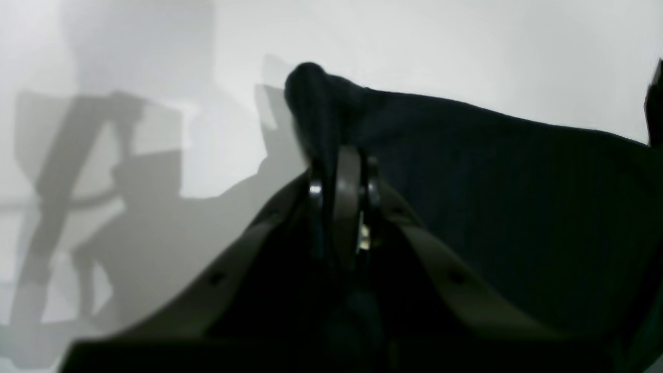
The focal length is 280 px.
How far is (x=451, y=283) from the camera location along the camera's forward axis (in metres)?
0.06

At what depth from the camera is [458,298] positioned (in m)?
0.06

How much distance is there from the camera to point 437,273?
0.210ft

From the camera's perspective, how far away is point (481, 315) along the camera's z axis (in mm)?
54

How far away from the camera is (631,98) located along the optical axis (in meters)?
0.24

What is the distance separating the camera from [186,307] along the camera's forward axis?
56 millimetres

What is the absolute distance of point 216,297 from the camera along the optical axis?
0.06m

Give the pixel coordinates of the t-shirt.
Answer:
(518, 207)

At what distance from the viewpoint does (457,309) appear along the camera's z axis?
0.180 ft
